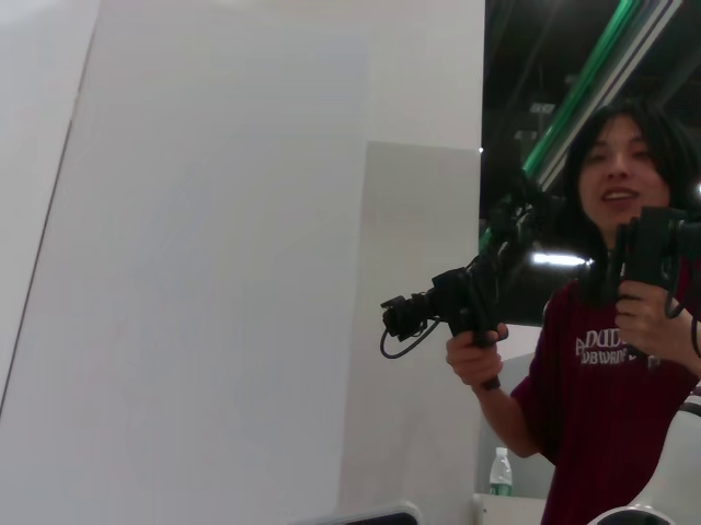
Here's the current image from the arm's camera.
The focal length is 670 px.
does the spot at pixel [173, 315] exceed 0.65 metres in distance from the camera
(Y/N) Y.
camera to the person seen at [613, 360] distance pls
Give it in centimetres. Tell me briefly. The person seen at [613, 360] lies at roughly 105.8 centimetres from the camera.
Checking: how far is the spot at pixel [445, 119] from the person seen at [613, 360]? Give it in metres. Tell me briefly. distance from the spot at pixel [445, 119] to the person seen at [613, 360] is roughly 1.324 metres
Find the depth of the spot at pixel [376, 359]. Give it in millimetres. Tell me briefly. From the viewpoint of this photo, the spot at pixel [376, 359] is 1993 millimetres away.
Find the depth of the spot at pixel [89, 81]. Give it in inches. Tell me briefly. In camera coordinates, the spot at pixel [89, 81] has a depth of 36.0 inches.
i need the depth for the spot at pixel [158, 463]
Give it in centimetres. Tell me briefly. Seen from the camera, the spot at pixel [158, 463] lies at a depth of 77.3 centimetres.
